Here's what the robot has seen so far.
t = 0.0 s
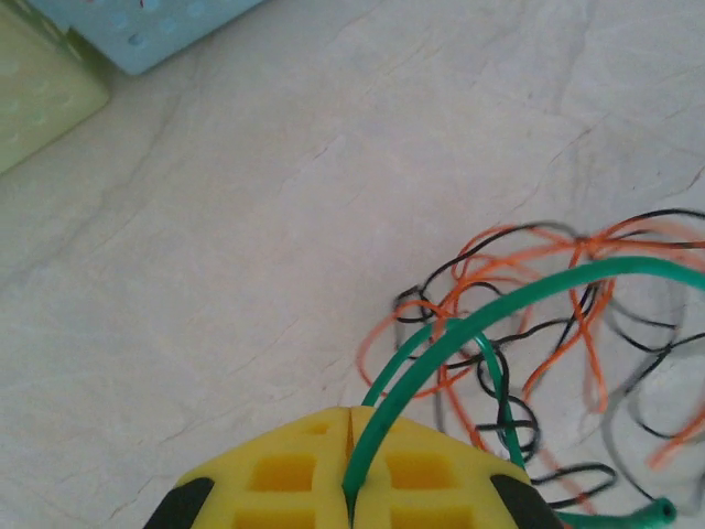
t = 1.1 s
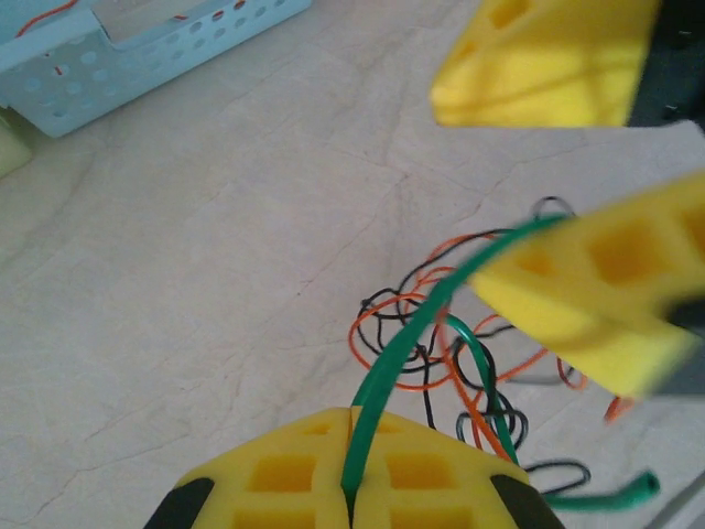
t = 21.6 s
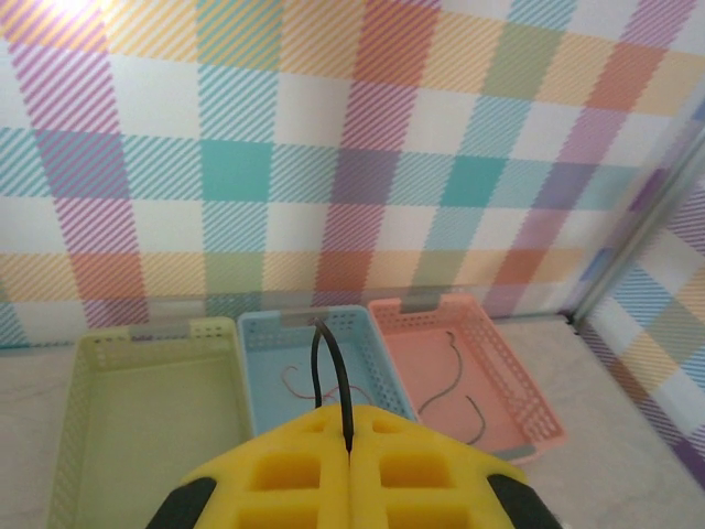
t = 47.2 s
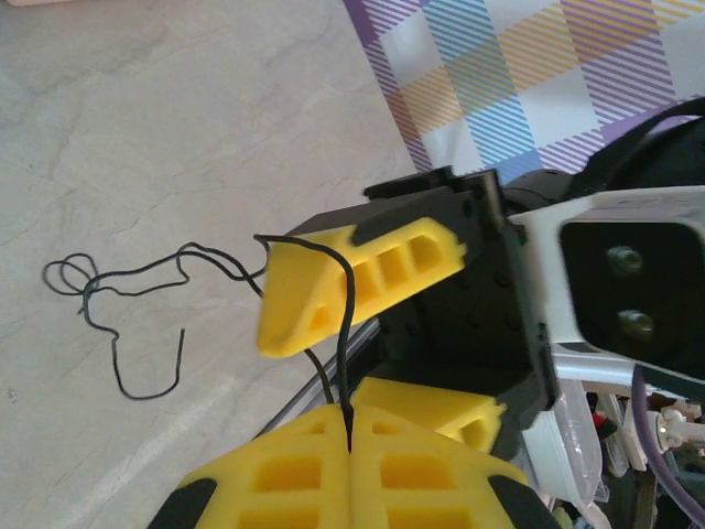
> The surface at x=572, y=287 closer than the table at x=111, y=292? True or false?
true
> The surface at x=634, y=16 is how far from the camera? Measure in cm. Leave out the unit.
52.0
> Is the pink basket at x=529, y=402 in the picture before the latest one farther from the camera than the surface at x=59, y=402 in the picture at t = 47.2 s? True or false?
true
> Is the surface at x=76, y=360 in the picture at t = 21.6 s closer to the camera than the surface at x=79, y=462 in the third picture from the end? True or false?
false
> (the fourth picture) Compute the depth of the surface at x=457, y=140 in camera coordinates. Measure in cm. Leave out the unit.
71.9
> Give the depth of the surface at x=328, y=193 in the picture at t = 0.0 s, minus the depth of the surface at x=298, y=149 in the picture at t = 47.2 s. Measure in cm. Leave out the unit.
-32.6
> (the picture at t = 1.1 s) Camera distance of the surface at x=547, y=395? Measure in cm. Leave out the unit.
28.2
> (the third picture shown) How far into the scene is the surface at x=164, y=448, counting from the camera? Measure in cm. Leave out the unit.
56.2
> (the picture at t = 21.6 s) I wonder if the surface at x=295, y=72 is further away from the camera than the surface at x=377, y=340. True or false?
false
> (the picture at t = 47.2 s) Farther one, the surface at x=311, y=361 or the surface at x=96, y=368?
surface at x=311, y=361
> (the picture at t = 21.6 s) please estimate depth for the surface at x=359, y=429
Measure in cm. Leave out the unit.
7.8
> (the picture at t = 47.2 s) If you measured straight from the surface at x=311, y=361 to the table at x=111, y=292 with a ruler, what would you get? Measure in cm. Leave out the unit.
22.5
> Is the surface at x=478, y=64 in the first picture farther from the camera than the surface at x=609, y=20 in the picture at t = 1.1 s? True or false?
true
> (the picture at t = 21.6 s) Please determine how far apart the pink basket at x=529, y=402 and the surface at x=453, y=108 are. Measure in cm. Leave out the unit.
44.7
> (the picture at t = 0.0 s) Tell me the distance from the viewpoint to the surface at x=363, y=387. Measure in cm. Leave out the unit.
20.0
